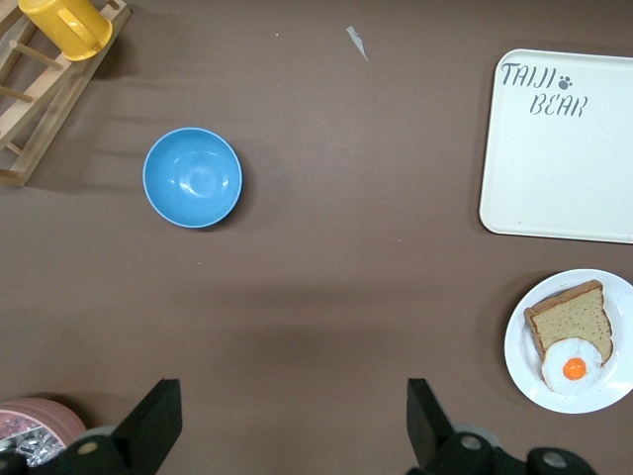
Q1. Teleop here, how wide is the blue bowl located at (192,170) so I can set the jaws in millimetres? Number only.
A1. 134

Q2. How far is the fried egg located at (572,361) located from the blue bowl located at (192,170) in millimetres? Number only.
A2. 624

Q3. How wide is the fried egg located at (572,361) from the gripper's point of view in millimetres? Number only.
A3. 83

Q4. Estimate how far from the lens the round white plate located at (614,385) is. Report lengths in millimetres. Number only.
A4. 569

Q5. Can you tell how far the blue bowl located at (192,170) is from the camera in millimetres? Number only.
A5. 562

